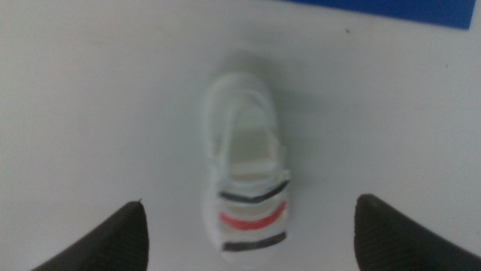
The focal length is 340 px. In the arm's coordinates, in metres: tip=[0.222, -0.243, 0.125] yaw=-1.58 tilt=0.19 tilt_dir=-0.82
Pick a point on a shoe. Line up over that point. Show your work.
Shoe: at (244, 177)
Where the gripper would land: (228, 148)
Gap right in the picture ≈ 0.008 m
Gap up in the picture ≈ -0.018 m
Picture right, in the arm's axes = (cos(yaw), sin(yaw)) = (cos(-1.58), sin(-1.58)) = (-0.009, -1.000)
Picture up, in the arm's axes = (-sin(yaw), cos(yaw)) = (1.000, -0.009)
Move = gap right × picture right + gap up × picture up = 0.008 × (-0.009, -1.000) + (-0.018) × (1.000, -0.009) = (-0.018, -0.008) m
Goal = tip + move = (0.222, -0.243) + (-0.018, -0.008) = (0.204, -0.251) m
Length of the move = √((-0.018)² + (-0.008)²) = 0.01970 m
Already lined up (within 0.02 m)? 0.01970 < 0.02, so yes
